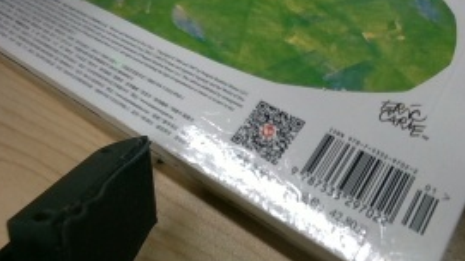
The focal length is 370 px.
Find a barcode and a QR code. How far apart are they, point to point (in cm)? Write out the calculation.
Barcode: pixel (369, 181), depth ≈ 7.8 cm
QR code: pixel (265, 134), depth ≈ 9.1 cm
Offset across the image ≈ 2.4 cm
Depth offset = 9.1 − 7.8 = 1.3 cm
Distance = √(offset across the image² + depth offset²) = √(2.4² + 1.3²) = 2.7 cm
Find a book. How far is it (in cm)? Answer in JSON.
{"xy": [306, 50], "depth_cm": 10.9}
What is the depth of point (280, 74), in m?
0.105
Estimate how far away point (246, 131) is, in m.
0.097
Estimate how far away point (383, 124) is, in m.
0.084
